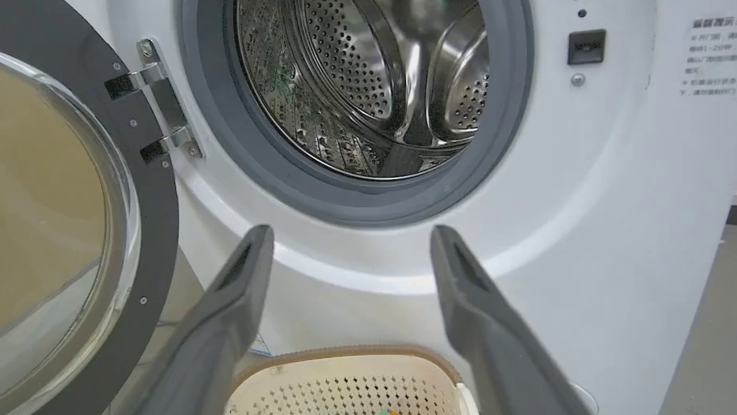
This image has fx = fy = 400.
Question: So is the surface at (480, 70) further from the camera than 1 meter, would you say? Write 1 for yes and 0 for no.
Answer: 0

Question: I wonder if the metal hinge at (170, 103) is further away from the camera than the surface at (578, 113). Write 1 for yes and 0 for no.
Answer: 1

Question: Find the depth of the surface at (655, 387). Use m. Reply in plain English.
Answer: That's 0.392 meters.

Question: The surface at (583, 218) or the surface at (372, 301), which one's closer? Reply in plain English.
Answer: The surface at (583, 218).

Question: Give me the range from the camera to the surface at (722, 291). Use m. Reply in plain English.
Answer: 0.648 meters, roughly.

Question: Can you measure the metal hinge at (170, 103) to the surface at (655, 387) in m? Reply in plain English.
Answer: Close to 0.587 meters.

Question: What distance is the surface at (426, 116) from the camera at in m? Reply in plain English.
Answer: I'd estimate 0.746 meters.

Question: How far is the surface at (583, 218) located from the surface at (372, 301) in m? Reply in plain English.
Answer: It comes to 0.250 meters.

